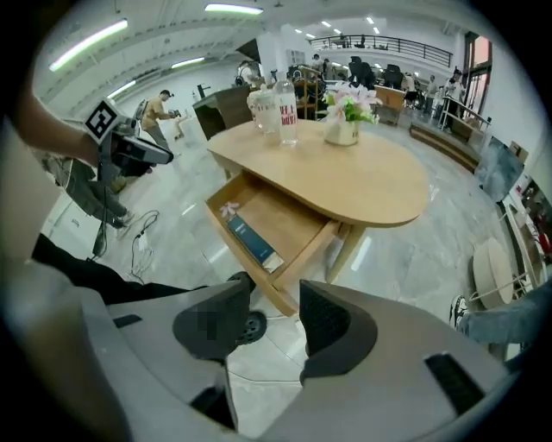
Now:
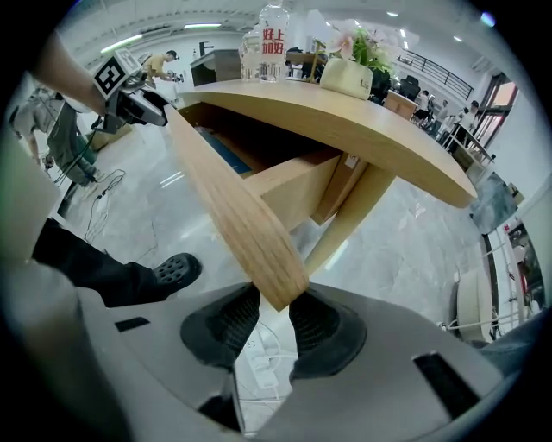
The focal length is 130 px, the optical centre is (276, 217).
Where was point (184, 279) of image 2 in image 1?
[247, 291]
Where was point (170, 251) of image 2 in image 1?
[227, 273]
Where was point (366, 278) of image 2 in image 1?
[384, 267]
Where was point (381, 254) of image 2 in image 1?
[394, 246]
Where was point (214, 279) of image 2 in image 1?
hidden
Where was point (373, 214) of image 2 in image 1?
hidden
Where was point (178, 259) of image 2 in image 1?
[239, 277]
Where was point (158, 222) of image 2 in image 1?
[209, 252]
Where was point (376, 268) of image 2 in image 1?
[391, 259]
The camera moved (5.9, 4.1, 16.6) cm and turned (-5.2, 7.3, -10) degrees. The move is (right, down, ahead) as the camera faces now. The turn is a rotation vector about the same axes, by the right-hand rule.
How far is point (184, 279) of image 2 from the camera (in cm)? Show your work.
Same point in image 1: (247, 291)
Lens distortion: too large to triangulate
Estimated depth ~ 34.6 cm
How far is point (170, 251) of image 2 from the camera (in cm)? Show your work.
Same point in image 1: (227, 273)
Lens distortion: too large to triangulate
Estimated depth ~ 43.9 cm
